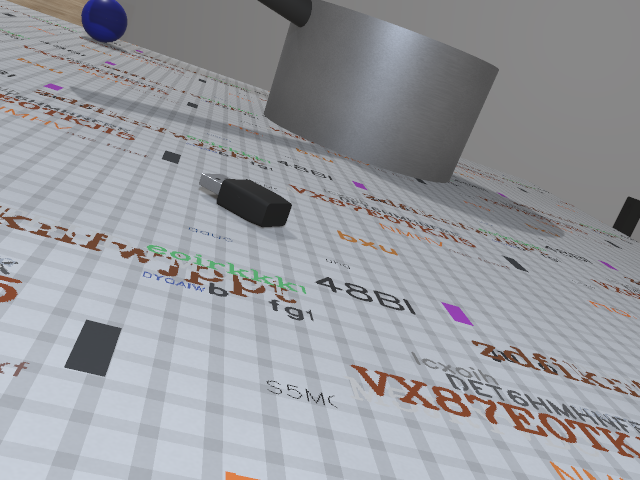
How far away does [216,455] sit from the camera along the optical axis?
10.4 centimetres

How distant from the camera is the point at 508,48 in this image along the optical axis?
136.39 inches

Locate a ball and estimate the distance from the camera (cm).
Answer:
(104, 20), 59.0 cm

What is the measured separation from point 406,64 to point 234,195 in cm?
25.8

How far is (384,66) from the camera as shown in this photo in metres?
0.450

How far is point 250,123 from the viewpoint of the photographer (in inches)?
17.94

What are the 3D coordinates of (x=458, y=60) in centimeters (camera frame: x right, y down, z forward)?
(9.7, -12.6, 45.6)

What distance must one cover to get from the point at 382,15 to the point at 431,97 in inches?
138.27

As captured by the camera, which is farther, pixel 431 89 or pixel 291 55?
pixel 291 55

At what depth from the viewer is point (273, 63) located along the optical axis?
4098 mm

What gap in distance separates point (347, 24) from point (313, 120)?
7.0cm

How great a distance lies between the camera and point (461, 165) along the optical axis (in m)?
0.702

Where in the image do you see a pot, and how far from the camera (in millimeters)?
(375, 89), 455 millimeters

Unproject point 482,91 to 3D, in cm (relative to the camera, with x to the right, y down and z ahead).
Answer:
(12.2, -11.2, 49.0)

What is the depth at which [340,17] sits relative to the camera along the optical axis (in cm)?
45.4

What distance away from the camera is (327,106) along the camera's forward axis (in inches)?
18.37

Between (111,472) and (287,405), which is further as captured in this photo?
(287,405)

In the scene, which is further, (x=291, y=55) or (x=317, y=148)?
(x=291, y=55)

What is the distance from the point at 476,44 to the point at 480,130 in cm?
46.2
